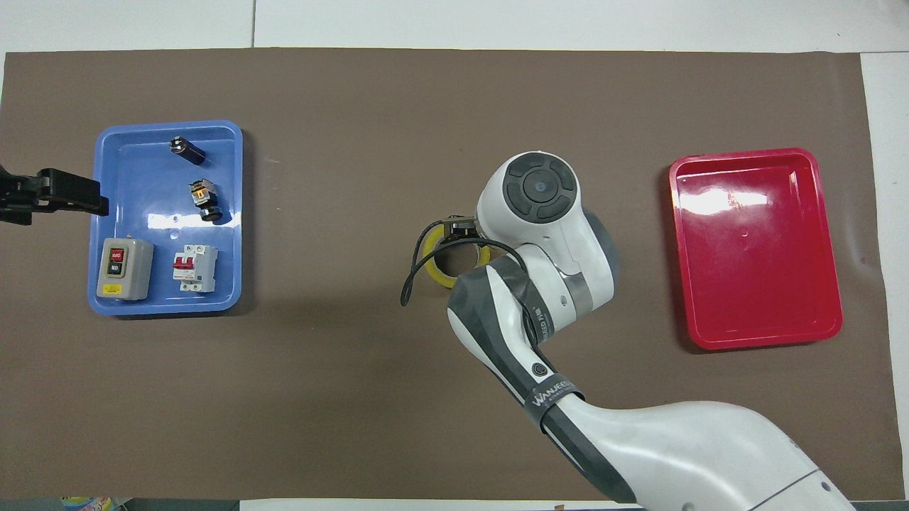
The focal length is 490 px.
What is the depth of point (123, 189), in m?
0.87
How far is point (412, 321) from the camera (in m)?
0.84
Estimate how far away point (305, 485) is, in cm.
81.6
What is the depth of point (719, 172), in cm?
86.8
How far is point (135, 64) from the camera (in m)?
0.90
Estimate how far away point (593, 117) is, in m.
0.88
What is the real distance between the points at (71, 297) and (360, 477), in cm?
59.3
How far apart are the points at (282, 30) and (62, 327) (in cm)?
65.5
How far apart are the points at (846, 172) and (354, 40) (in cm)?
92.7
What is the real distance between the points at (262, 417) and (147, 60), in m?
0.69
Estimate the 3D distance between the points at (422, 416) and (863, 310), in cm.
78.4
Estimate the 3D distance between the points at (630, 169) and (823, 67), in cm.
40.0
